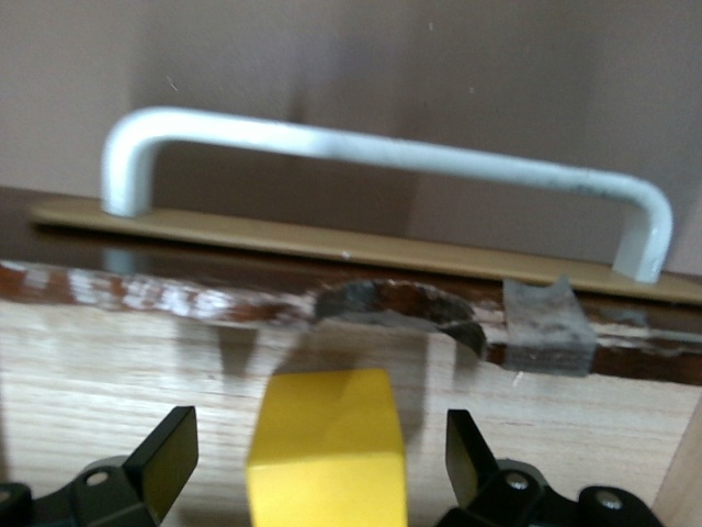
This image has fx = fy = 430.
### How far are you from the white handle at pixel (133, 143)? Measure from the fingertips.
The separation between the fingertips and the white handle at pixel (133, 143) measures 116 mm.

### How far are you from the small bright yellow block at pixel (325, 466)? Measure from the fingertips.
The separation between the fingertips and the small bright yellow block at pixel (325, 466) measures 37 mm.

